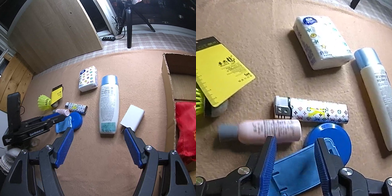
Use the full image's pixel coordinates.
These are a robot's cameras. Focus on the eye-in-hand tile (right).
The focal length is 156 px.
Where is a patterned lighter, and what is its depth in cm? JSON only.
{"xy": [311, 111], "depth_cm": 15.0}
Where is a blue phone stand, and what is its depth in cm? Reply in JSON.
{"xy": [294, 174], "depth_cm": 12.2}
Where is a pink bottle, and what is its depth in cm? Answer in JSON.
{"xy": [266, 131], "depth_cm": 12.3}
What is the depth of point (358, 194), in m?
0.058
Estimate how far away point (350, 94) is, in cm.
18.6
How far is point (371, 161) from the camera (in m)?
0.161
